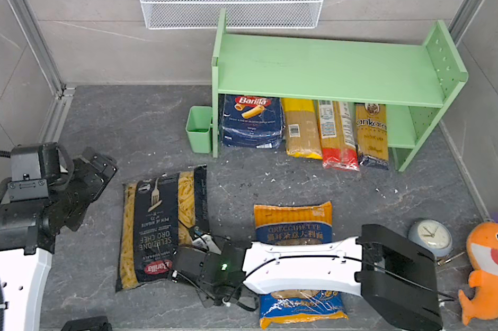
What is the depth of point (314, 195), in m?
0.983
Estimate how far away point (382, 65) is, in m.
0.902
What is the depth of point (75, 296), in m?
0.832
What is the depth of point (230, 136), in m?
0.887
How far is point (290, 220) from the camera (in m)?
0.896
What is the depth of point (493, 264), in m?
0.801
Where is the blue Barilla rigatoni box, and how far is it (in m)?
(254, 121), 0.900 m
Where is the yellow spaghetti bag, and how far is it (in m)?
(301, 116), 0.955 m
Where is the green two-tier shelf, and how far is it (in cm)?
(399, 75), 92.1 cm
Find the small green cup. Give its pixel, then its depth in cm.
(198, 125), 109.0 cm
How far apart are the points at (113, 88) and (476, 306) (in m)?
1.083
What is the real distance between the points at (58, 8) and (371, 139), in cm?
88.1
